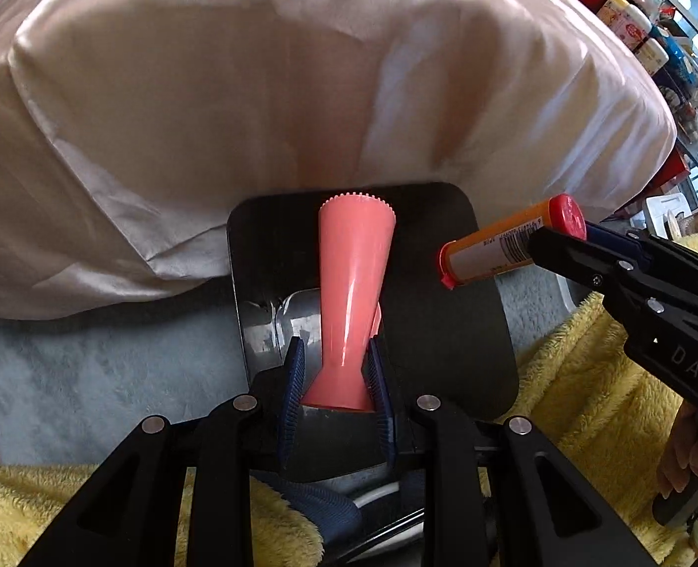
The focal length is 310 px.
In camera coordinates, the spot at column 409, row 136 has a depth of 6.6 inches.
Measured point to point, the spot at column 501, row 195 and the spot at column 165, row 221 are 11.1 inches apart.
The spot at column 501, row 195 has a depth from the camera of 9.8 inches.
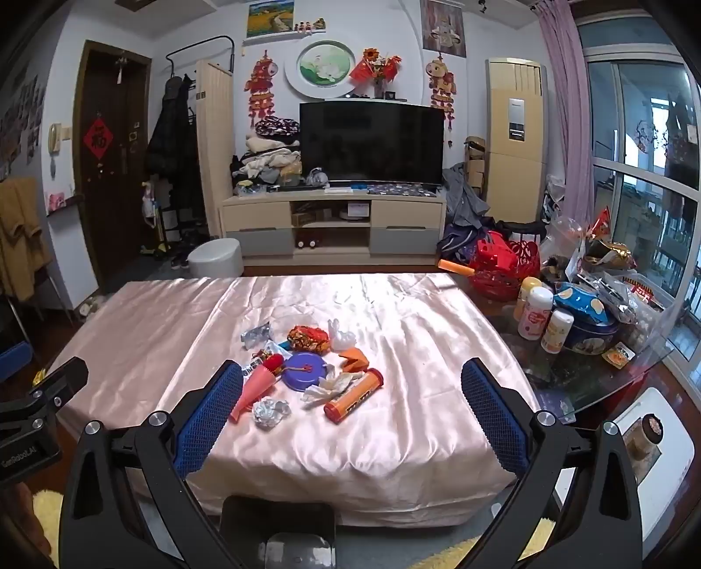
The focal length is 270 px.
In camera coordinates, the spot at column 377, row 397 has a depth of 14.7 inches.
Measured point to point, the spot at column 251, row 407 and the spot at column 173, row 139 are 87.2 inches apart.
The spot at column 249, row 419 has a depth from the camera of 13.0 inches.
